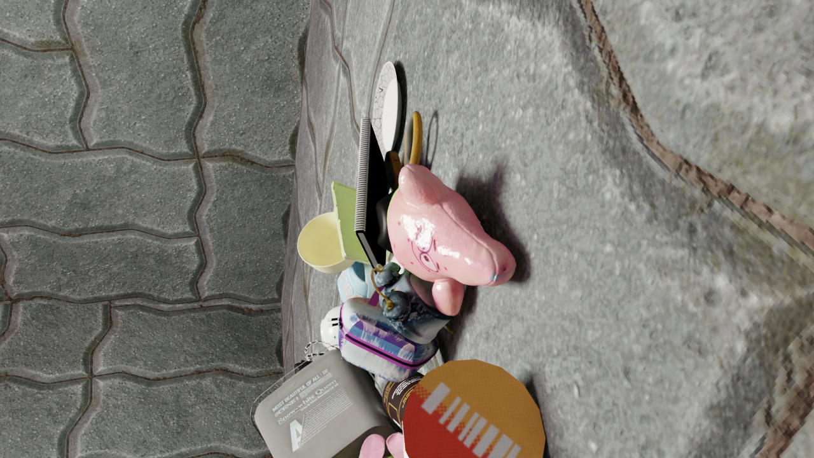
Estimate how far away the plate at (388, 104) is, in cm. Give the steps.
Opposite edges: (386, 62), (383, 159)
Physical size ≈ 17.8 cm
Apparent size = √((386 − 383)² + (159 − 62)²) = 97 px
Focal length ≈ 580 px
Depth = focal length × physical size ÷ apparent size = 580 × 17.8 ÷ 97 = 106.4 cm
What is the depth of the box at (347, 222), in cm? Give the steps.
Opposite edges: (341, 183), (355, 261)
Physical size ≈ 14.1 cm
Apparent size = √((355 − 341)² + (261 − 183)²) = 79 px
Depth = focal length × physical size ÷ apparent size = 580 × 14.1 ÷ 79 = 103.5 cm
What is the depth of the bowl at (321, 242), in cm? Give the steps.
Opposite edges: (314, 217), (336, 273)
Physical size ≈ 11.2 cm
Apparent size = √((336 − 314)² + (273 − 217)²) = 60 px
Depth = focal length × physical size ÷ apparent size = 580 × 11.2 ÷ 60 = 108.3 cm
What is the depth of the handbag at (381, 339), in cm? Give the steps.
Opposite edges: (328, 311), (421, 368)
Physical size ≈ 14.8 cm
Apparent size = √((421 − 328)² + (368 − 311)²) = 109 px
Depth = focal length × physical size ÷ apparent size = 580 × 14.8 ÷ 109 = 78.8 cm
